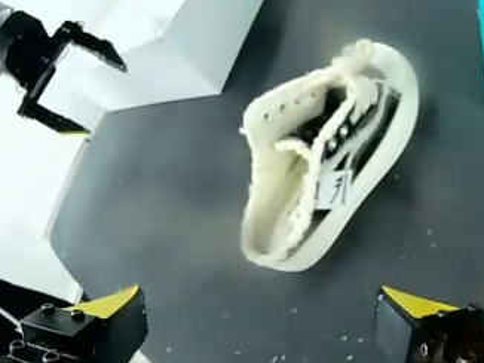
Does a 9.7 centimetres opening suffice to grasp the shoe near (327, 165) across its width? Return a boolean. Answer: false
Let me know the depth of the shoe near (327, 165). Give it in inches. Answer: 9.8 inches or so.
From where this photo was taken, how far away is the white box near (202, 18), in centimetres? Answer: I'd say 42.4 centimetres.
